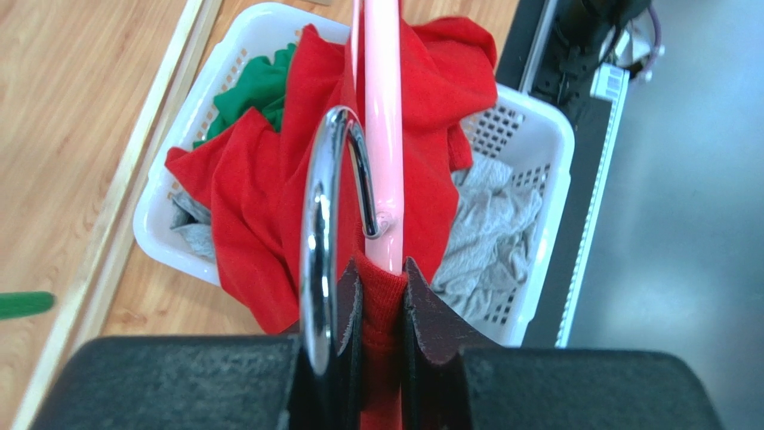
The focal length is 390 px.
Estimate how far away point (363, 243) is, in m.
0.121
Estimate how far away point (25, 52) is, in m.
0.454
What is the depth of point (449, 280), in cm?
32.2
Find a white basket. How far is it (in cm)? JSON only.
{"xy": [521, 132], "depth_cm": 40.0}
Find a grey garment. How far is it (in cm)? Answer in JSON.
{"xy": [192, 220], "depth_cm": 35.0}
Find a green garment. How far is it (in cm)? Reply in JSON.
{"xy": [258, 91], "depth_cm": 34.3}
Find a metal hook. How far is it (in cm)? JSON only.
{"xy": [341, 129], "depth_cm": 7.2}
